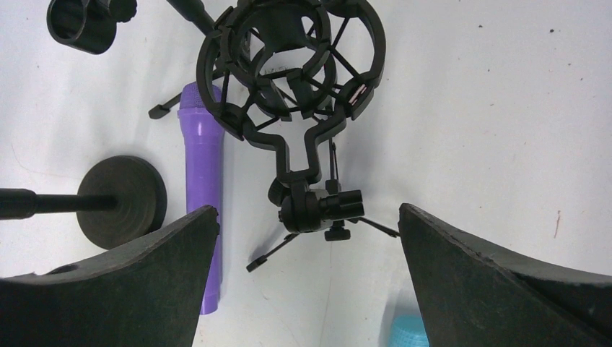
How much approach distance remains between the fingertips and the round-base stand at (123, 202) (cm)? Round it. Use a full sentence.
In the pointing direction, the distance still to close between the jaws and the round-base stand at (123, 202) is 11 centimetres.
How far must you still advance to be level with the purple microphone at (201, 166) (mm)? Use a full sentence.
The forward offset of the purple microphone at (201, 166) from the gripper's fingertips along the approach axis is 123 millimetres.
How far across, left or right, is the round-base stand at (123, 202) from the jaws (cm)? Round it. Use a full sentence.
The left/right displacement of the round-base stand at (123, 202) relative to the tool tip is 20 centimetres to the left.
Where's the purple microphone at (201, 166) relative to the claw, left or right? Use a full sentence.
To grasp the purple microphone at (201, 166), the jaws have to slide left.
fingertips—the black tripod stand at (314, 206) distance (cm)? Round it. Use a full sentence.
The separation between the fingertips and the black tripod stand at (314, 206) measures 2 centimetres.
